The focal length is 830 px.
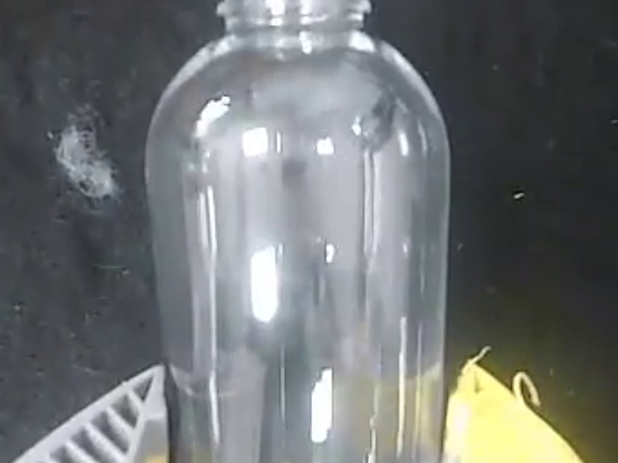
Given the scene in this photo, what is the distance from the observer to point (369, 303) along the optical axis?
0.368ft

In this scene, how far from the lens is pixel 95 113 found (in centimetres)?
14.9

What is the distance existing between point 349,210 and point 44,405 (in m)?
0.078

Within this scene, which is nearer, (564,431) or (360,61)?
(360,61)

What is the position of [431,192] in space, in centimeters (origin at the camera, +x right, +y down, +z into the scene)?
(1.7, -0.5, 11.7)

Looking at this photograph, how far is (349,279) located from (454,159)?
4.7 cm

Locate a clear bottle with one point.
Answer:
(298, 197)

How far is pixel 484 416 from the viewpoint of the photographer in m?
0.115

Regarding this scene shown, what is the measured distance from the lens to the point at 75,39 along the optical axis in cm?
14.9

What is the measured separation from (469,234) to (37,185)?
0.257 feet

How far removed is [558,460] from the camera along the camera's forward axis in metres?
0.105

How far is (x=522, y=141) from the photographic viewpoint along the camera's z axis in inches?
5.83

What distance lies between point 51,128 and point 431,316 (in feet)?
0.253

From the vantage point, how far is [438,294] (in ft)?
0.400

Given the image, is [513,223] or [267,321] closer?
[267,321]

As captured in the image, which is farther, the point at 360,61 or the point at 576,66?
the point at 576,66

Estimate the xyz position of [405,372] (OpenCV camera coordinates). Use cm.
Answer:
(1.4, 2.0, 11.6)

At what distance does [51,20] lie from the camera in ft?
0.488
